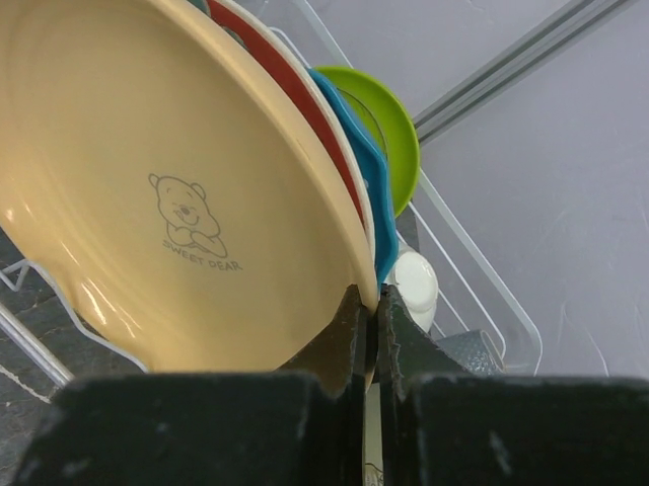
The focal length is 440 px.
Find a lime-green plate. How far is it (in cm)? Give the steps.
Pixel: (379, 110)
Endpoints: (349, 68), (414, 188)
Size in pixels = √((414 - 349)² + (188 - 68)²) = 136 px
Actual size ≈ 11.0 cm
Depth = focal length · actual size / size in pixels = 440 · 11.0 / 136 = 35.6 cm
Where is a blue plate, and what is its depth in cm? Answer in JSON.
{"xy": [367, 152], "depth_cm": 22.6}
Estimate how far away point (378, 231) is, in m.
0.24
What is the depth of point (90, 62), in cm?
14.7
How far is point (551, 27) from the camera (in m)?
0.48
